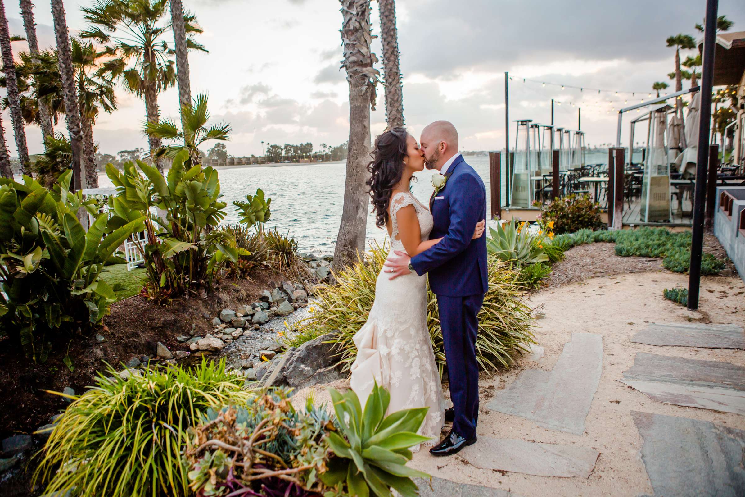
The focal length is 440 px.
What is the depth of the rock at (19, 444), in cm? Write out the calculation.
Opposite edges: (2, 449), (31, 439)
True size ≈ 29.6 cm
Size in the image = √((31 - 2)² + (449 - 439)²) = 31 px
Distance = focal length × true size / size in the image = 440 × 29.6 / 31 = 420.1 cm
